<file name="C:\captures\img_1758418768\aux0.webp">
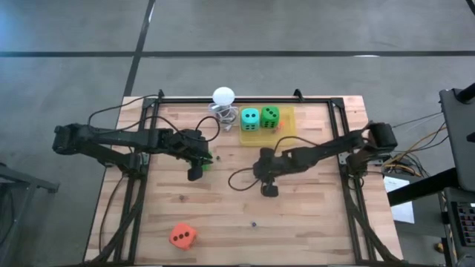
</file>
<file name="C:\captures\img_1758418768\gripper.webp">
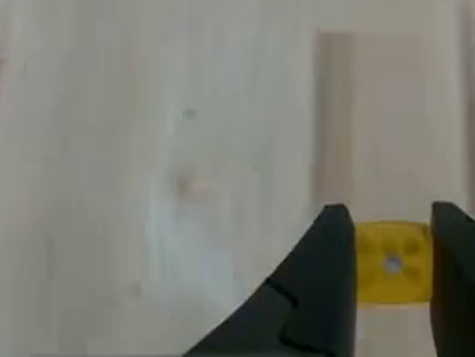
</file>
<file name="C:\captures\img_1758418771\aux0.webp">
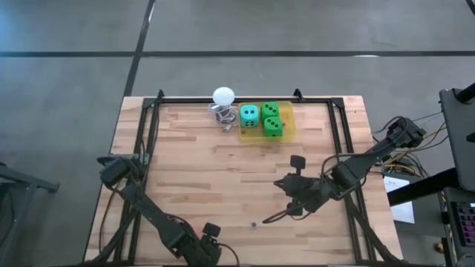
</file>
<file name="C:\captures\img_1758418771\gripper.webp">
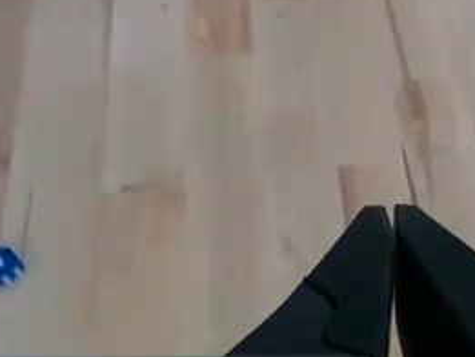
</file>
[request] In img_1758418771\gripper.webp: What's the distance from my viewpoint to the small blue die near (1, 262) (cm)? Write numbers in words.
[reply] Thirty centimetres
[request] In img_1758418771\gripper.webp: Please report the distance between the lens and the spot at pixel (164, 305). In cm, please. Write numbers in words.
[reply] Thirty-one centimetres
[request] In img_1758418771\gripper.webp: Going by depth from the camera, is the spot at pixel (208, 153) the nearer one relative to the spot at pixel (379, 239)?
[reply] No
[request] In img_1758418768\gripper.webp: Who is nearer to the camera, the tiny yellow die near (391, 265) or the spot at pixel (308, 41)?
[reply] The tiny yellow die near (391, 265)
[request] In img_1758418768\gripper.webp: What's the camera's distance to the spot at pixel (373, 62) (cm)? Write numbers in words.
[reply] Seventeen centimetres
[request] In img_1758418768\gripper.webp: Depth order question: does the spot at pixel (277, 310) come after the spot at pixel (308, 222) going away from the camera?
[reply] No
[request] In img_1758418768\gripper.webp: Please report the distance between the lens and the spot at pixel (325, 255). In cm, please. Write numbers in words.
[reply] Eight centimetres
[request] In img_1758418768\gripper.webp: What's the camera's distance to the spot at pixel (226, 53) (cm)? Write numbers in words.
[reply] Seventeen centimetres
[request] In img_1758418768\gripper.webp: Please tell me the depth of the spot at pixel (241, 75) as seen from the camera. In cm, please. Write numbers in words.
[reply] Seventeen centimetres
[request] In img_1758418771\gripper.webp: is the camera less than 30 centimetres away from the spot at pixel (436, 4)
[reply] No
